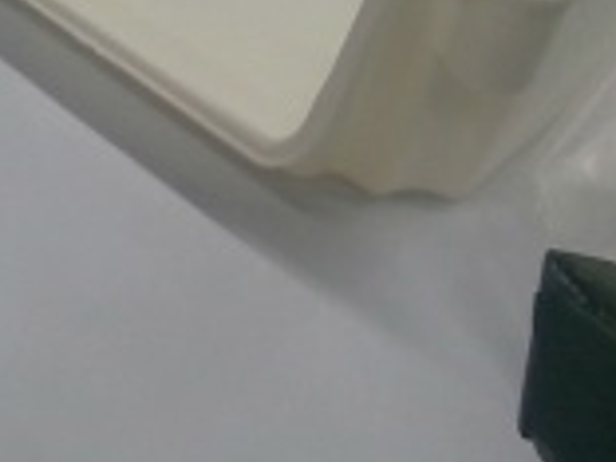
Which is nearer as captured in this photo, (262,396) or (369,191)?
(262,396)

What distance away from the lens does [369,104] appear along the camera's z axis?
0.215 metres

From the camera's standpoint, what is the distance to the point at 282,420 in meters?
0.197

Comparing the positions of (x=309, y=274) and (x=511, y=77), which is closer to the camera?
(x=511, y=77)

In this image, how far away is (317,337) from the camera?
8.42 inches

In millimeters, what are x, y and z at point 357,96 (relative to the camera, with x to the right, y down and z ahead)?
(10, -32, 209)

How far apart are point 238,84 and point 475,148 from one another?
0.262 feet

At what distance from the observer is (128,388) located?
0.195m

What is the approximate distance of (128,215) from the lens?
9.00 inches

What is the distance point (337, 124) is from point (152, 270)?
5.9cm

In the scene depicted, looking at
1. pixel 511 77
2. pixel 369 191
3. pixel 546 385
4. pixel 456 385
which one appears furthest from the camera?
pixel 369 191

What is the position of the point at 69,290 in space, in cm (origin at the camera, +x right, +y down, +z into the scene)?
(-6.0, 1.5, 20.9)

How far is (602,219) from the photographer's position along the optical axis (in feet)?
0.756

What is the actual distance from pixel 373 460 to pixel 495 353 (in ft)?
0.146

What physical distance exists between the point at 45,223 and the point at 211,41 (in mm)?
93

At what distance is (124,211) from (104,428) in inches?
2.57

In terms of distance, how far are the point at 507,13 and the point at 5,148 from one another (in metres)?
0.139

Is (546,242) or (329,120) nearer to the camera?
(329,120)

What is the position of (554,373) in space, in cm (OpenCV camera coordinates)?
(2.5, 1.5, 9.4)

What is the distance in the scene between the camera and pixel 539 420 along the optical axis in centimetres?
9.7

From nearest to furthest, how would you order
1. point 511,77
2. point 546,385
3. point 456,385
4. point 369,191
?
point 546,385, point 511,77, point 456,385, point 369,191

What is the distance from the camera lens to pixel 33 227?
0.220 metres

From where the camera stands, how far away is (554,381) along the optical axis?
9.4cm
